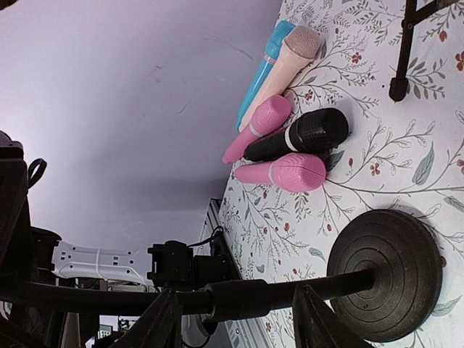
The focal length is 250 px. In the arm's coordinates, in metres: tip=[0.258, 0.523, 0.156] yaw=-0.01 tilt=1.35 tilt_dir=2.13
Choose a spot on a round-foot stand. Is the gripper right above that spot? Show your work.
Round-foot stand: at (383, 275)
Spot straight below the gripper: (404, 277)
Gap right in the picture ≈ -0.017 m
Gap up in the picture ≈ 0.005 m
Picture right, in the arm's axes = (cos(yaw), sin(yaw)) = (cos(-0.01), sin(-0.01)) = (1.000, -0.010)
Picture up, in the arm's axes = (-sin(yaw), cos(yaw)) = (0.010, 1.000)
Move = gap right × picture right + gap up × picture up = -0.017 × (1.000, -0.010) + 0.005 × (0.010, 1.000) = (-0.017, 0.005) m
New position = tip + move = (0.258, 0.523) + (-0.017, 0.005) = (0.241, 0.528) m
Length of the move = √((-0.017)² + 0.005²) = 0.018 m
Lined up (within 0.02 m)? 0.018 < 0.02, so yes
